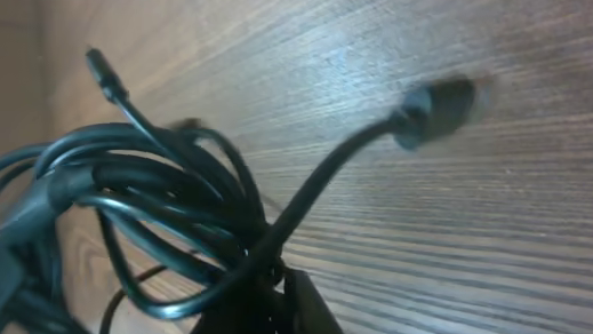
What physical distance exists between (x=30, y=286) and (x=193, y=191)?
0.075 metres

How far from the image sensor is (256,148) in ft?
0.845

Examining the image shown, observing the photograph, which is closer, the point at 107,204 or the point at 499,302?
the point at 107,204

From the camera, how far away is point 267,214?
0.257 metres

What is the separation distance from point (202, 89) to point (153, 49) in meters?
0.102

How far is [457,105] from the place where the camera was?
15.8 centimetres

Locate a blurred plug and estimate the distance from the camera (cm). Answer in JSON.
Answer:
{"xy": [440, 101], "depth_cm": 16.3}

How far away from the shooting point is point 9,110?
2.359ft

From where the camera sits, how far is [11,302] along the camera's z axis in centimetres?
11.9

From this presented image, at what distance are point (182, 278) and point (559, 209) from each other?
32.7cm

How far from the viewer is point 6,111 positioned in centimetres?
71.5

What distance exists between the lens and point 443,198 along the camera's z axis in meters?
0.168

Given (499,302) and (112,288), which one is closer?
(499,302)

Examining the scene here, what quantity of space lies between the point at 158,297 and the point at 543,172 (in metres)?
0.406

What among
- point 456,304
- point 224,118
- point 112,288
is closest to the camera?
point 456,304

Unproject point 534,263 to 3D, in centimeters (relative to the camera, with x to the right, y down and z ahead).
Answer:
(9.0, 3.6, 14.7)

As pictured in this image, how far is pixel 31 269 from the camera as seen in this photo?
0.124 meters

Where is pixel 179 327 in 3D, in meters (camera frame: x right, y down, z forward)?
(-0.123, 0.169, 0.389)
